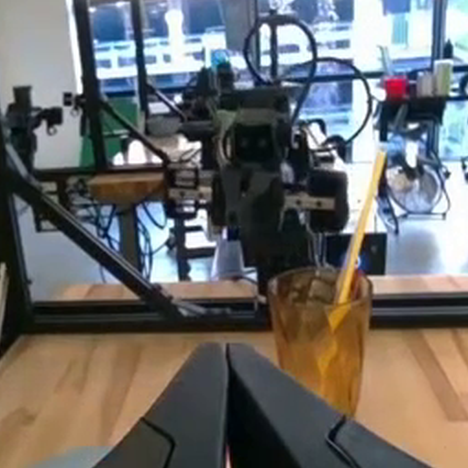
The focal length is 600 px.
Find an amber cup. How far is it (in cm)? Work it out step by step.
Pixel: (318, 329)
Opposite edges: (273, 333), (364, 345)
Size in pixels = sqrt((364 - 273)^2 + (345 - 333)^2) = 92 px
Actual size: about 7.7 cm
Distance = focal length * actual size / size in pixels = 600 * 7.7 / 92 = 50.2 cm
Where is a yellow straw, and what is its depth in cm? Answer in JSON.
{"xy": [351, 261], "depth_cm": 53.6}
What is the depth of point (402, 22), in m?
4.252
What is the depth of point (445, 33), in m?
4.242
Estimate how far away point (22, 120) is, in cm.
192.8
